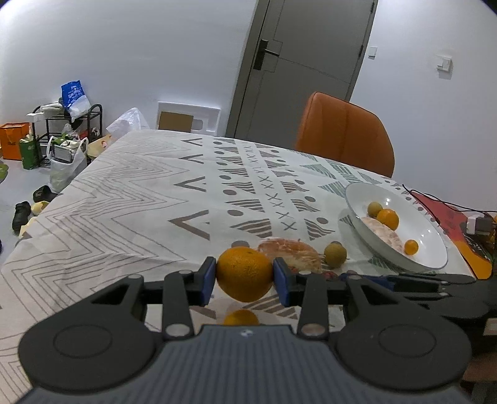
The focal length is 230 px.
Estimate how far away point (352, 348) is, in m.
0.049
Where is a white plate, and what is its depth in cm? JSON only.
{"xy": [415, 226], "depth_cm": 33.9}
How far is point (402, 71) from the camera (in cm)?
99.3
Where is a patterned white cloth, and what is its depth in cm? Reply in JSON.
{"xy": [164, 201], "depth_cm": 26.1}
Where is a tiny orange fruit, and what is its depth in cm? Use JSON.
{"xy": [387, 216], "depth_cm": 30.7}
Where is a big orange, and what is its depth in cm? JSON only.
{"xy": [244, 271], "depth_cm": 12.6}
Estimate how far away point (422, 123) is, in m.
0.901
